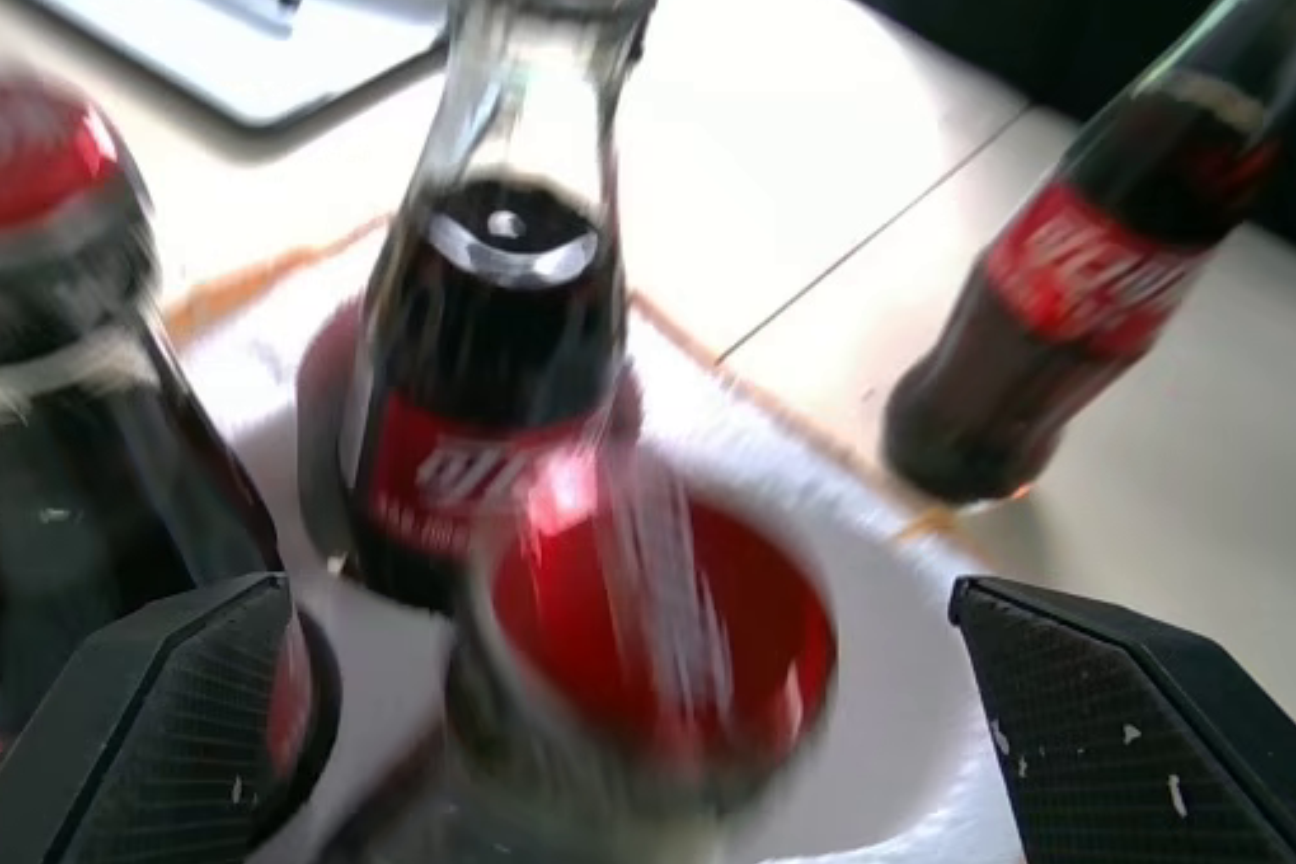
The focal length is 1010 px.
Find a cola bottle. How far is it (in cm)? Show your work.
Location: (1071, 298)
Edges: (1066, 155), (1202, 265)
Apparent size = √((1202 − 1066)² + (265 − 155)²) = 175 px
True size ≈ 4.7 cm
Depth = focal length × true size / apparent size = 1010 × 4.7 / 175 = 27.1 cm
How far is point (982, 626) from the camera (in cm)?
9.6
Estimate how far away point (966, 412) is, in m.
0.318
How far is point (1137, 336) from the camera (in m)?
0.284
